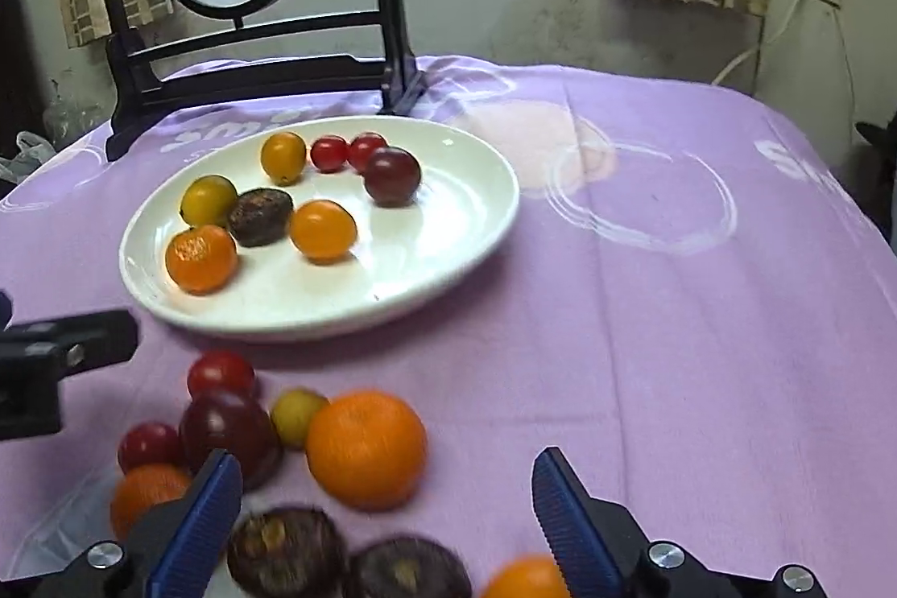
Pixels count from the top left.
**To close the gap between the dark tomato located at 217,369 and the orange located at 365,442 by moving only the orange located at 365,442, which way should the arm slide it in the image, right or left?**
left

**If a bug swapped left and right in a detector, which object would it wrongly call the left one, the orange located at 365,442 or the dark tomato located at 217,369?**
the orange

